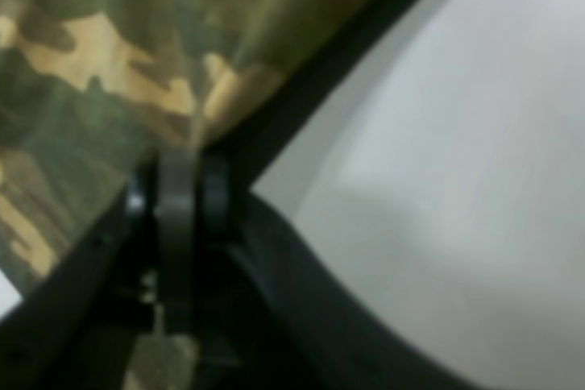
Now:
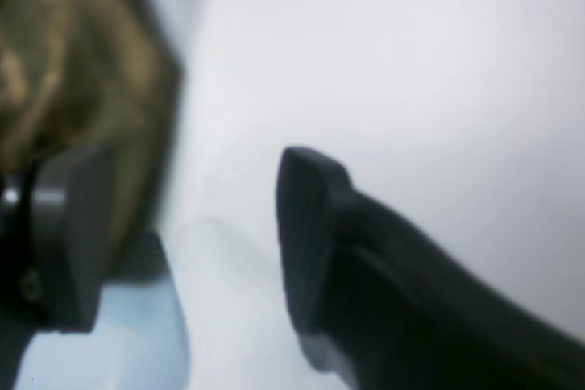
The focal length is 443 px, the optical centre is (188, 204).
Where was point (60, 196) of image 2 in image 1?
moved
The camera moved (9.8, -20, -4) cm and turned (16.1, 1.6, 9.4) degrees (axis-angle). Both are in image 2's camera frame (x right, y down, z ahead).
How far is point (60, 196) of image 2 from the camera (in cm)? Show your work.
Same point in image 1: it moved, so can't triangulate
Depth by eye ≈ 8.2 cm
